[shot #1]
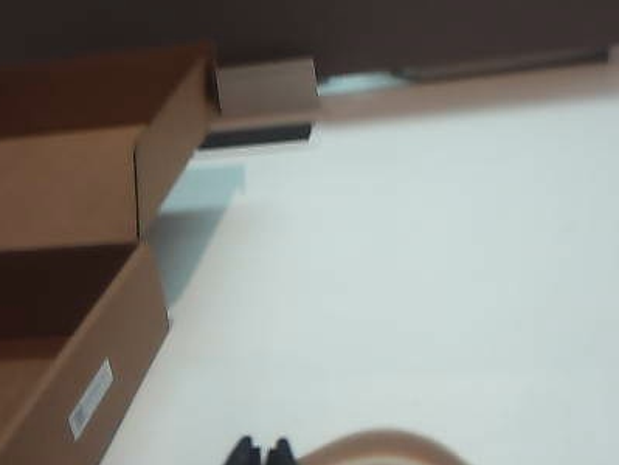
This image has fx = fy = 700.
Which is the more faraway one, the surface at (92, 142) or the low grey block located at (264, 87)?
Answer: Farther: the low grey block located at (264, 87)
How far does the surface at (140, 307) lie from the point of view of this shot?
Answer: 0.403 m.
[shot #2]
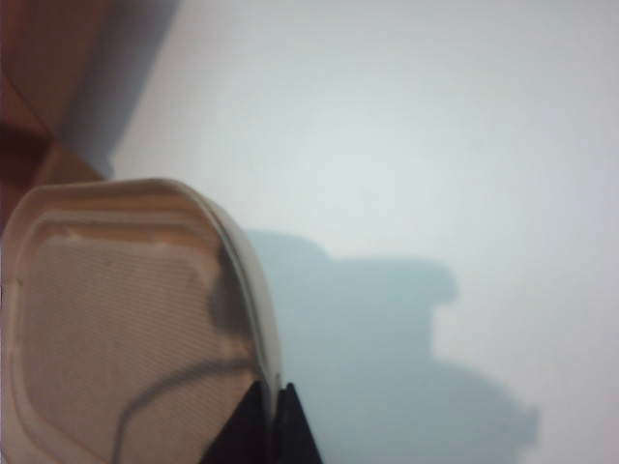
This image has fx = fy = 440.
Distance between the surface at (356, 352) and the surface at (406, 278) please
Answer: Around 0.060 m.
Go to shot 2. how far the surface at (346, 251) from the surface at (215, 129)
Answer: Somewhere around 0.145 m.
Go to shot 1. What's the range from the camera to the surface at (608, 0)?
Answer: Roughly 0.699 m from the viewpoint.
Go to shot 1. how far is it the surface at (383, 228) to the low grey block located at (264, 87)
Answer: About 0.322 m, straight-line.
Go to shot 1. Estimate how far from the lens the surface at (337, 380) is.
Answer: That's 0.376 m.
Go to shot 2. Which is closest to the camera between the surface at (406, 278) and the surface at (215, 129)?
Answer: Should be the surface at (406, 278).
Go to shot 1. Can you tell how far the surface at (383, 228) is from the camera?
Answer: About 0.510 m.
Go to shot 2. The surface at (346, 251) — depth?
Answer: 0.309 m or so.
